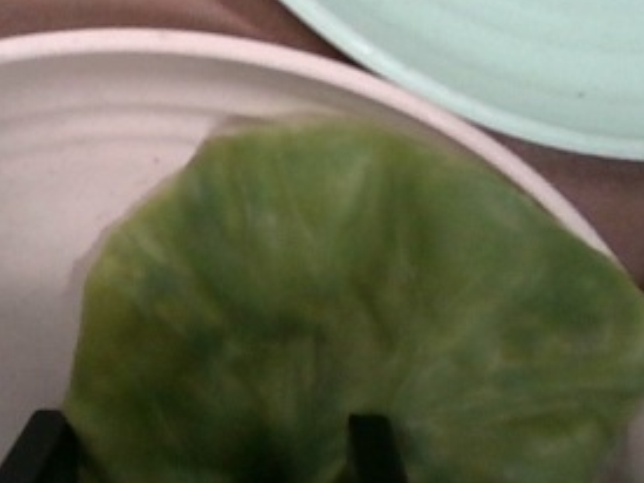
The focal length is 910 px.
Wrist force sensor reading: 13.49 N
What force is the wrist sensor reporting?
13.49 N
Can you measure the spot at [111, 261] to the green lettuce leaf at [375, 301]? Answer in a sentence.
A straight line from the spot at [111, 261] to the green lettuce leaf at [375, 301] would be 4.3 cm long.
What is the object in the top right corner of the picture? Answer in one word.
Plate
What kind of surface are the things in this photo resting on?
A brown surface, probably a tabletop
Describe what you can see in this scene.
A wrinkled, leafy green item that looks like lettuce or cabbage lies on a pale pinkish dish. Part of a mint-green dish shows beside it, with a brown surface underneath. Two dark gripper tips reach in from the bottom edge.
